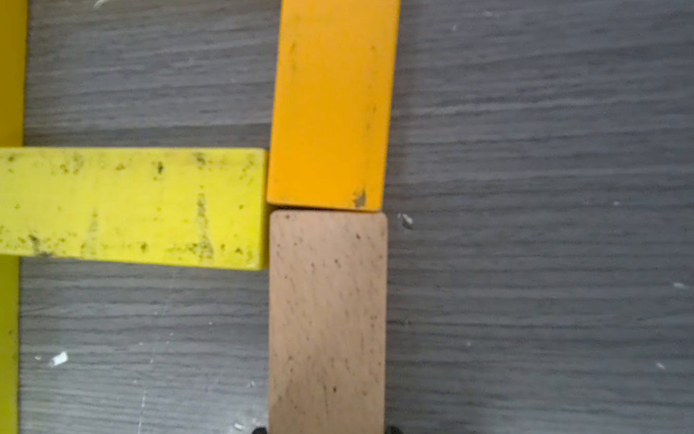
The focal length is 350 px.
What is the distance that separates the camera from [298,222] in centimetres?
8.4

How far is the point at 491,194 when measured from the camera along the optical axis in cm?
9.5

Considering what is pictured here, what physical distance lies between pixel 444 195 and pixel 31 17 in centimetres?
14.4

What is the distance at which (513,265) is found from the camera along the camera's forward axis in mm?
94

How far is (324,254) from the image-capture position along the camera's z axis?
0.274 feet

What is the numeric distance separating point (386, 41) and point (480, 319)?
0.231 feet

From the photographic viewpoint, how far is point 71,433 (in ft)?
0.354

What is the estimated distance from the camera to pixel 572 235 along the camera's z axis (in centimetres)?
9.2

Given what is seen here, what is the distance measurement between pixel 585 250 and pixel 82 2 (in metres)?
0.165

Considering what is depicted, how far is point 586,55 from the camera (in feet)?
0.309

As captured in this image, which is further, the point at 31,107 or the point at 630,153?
the point at 31,107

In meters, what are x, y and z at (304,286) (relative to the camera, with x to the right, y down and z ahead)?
(-0.011, 0.016, 0.083)

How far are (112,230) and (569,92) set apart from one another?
12.6cm

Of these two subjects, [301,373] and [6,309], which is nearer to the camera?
[301,373]

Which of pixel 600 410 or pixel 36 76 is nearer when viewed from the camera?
pixel 600 410

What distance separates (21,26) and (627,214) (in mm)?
187

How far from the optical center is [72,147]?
0.112m

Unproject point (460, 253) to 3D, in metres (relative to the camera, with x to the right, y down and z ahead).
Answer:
(0.030, 0.010, 0.095)

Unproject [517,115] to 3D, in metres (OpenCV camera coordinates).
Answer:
(0.044, -0.024, 0.096)

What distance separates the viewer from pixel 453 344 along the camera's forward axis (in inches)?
3.72

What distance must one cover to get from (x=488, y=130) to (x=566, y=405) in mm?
70
